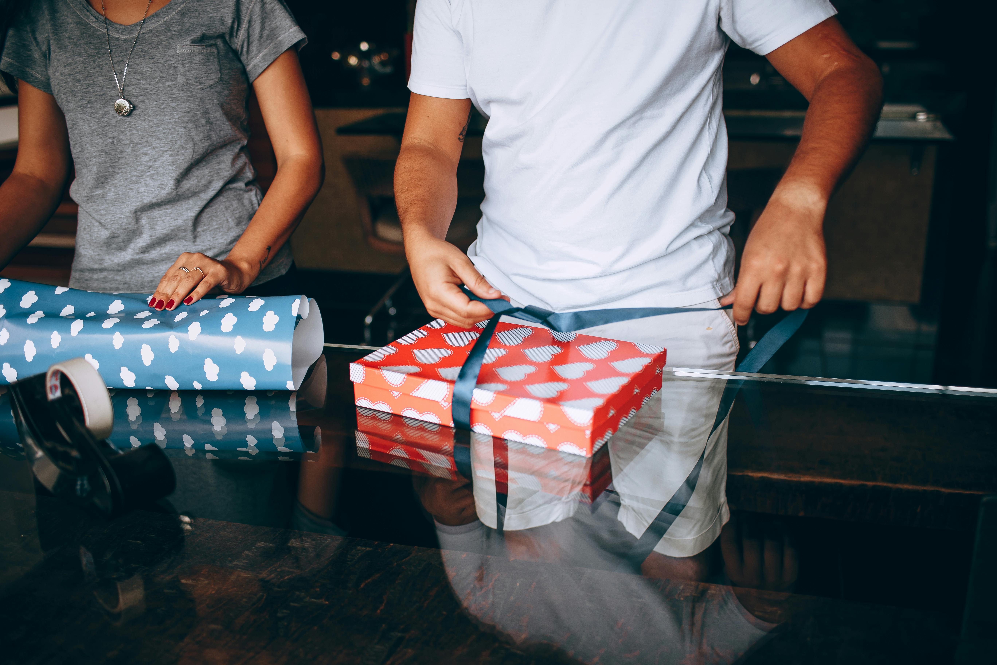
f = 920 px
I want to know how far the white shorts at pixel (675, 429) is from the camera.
approx. 108.5 cm
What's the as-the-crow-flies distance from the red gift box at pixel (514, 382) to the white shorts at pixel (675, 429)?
approx. 19.8 cm
